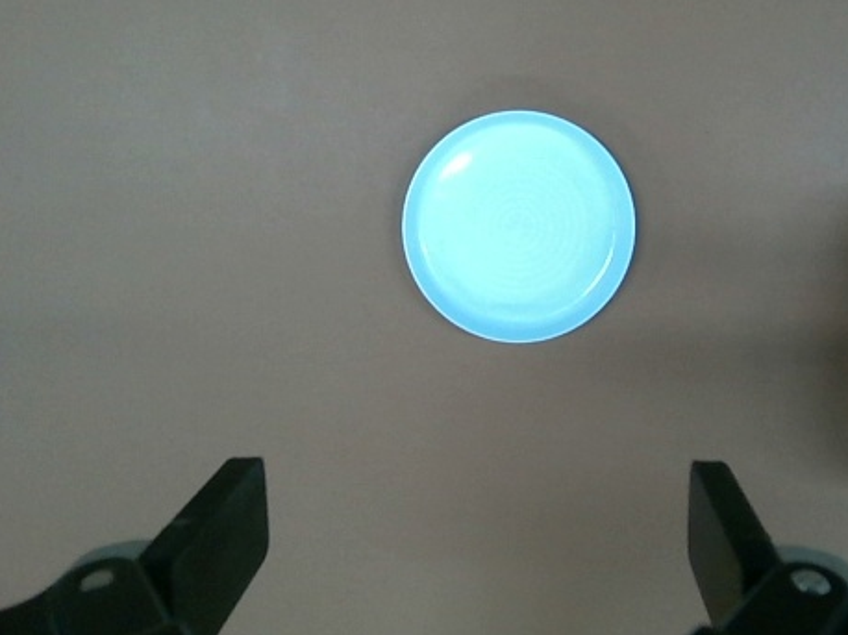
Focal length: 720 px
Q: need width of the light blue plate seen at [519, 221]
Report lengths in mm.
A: 185
